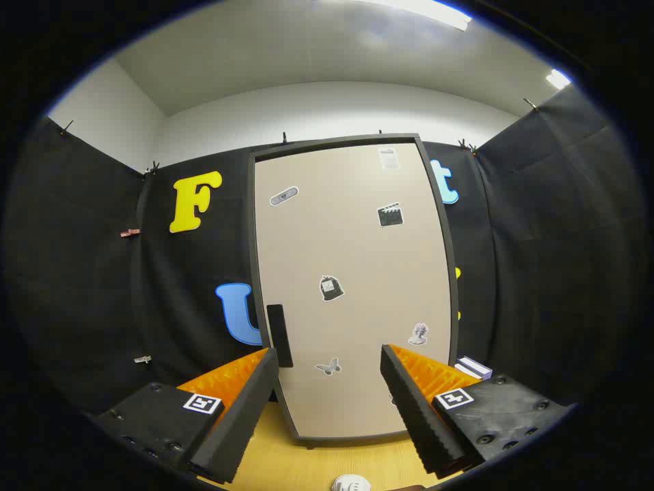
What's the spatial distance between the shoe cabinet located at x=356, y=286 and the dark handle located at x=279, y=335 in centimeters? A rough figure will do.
17
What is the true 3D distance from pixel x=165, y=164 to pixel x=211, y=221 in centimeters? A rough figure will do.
58
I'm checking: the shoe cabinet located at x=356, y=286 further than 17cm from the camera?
Yes.
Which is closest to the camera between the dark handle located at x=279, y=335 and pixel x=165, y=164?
dark handle located at x=279, y=335
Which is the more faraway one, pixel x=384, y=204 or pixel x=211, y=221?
pixel x=211, y=221
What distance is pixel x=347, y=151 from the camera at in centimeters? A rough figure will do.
41
